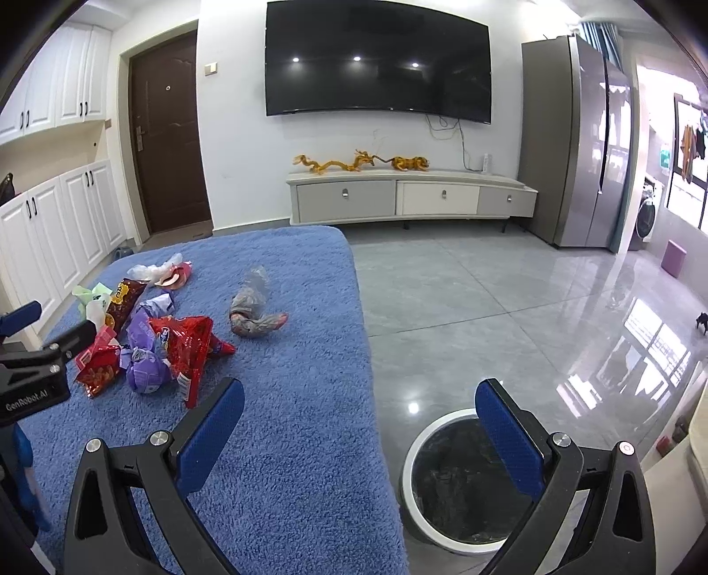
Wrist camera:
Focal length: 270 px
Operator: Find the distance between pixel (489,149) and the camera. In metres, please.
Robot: 1.73 m.
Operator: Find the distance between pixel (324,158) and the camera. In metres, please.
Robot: 1.61 m.
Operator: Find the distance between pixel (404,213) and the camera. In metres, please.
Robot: 1.65 m.
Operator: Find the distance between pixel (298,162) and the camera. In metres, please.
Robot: 1.47 m.
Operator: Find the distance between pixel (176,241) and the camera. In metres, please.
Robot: 1.88 m.
